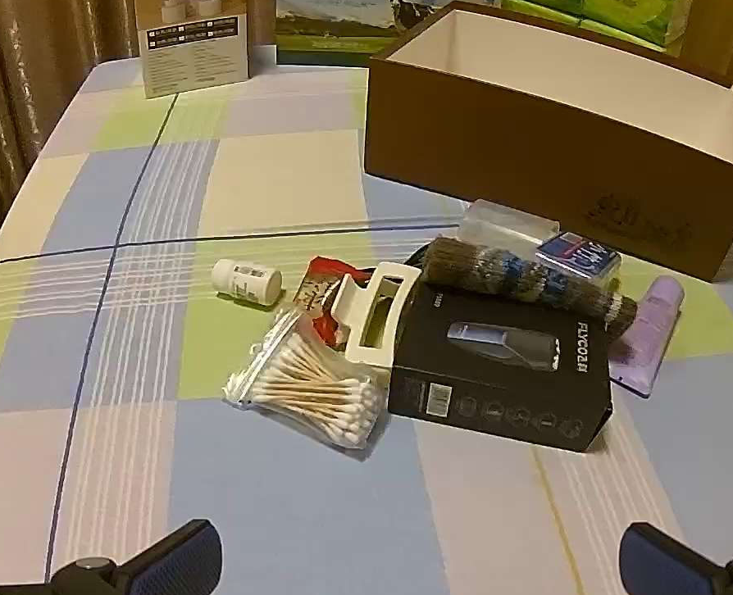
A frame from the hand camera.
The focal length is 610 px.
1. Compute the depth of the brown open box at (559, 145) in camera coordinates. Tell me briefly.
Close to 47.4 centimeters.
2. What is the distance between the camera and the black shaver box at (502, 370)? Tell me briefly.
I'd estimate 34.2 centimeters.
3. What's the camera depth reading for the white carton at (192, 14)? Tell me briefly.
Depth: 65.0 centimeters.
